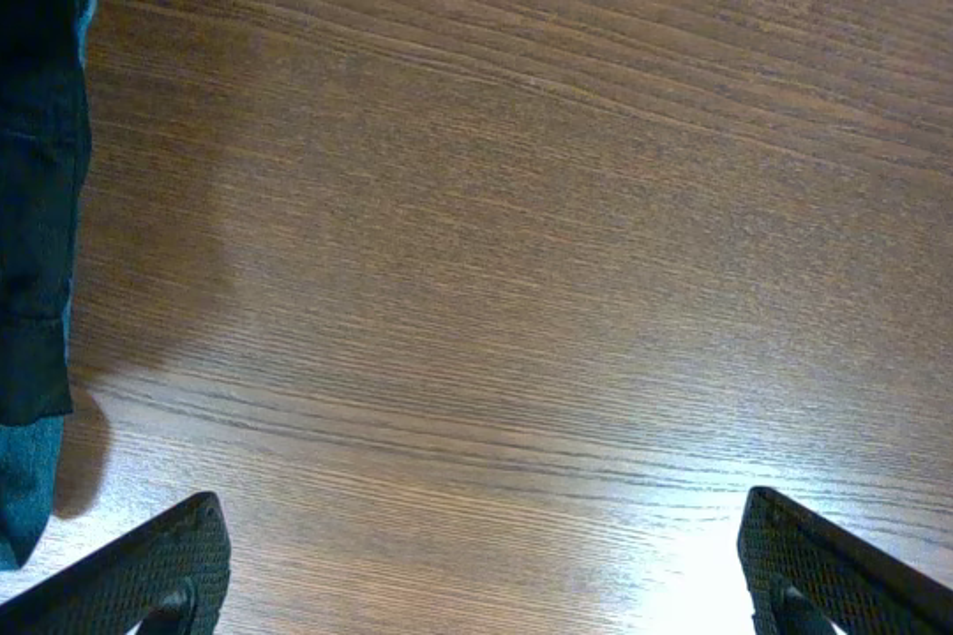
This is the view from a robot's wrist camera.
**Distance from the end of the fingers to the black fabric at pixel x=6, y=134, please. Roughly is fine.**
19 centimetres

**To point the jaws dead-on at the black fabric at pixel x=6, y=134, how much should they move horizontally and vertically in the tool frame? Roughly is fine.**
15 centimetres left and 5 centimetres up

